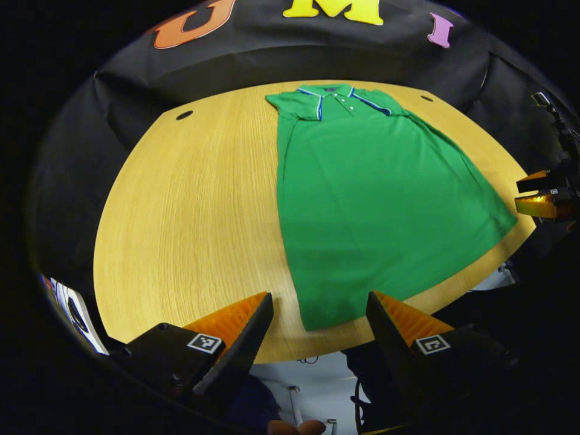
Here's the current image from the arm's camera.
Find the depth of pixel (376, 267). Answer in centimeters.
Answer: About 16.5 centimeters.
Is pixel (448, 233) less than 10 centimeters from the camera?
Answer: No.
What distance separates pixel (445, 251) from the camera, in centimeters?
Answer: About 16.0 centimeters.
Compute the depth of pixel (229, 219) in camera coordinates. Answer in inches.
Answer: About 8.4 inches.
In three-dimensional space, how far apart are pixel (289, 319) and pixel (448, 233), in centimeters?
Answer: About 20.7 centimeters.
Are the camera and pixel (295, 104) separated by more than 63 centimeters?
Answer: No.
